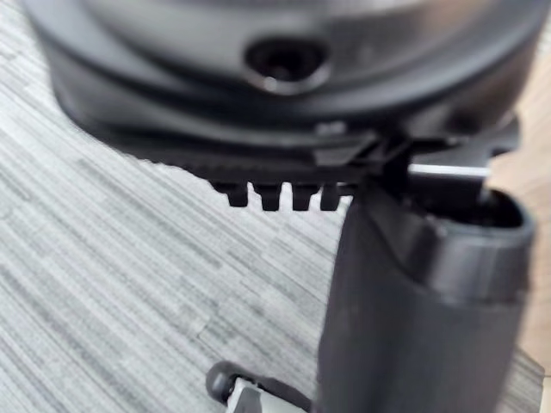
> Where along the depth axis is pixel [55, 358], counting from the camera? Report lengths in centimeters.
about 41.9 centimeters
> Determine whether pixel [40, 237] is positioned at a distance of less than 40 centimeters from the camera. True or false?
false
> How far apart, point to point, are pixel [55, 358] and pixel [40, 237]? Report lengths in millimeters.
about 233 millimeters
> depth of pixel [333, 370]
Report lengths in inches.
about 2.9 inches
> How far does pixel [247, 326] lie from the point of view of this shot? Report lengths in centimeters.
about 47.0 centimeters
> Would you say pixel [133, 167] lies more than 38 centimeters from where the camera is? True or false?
true
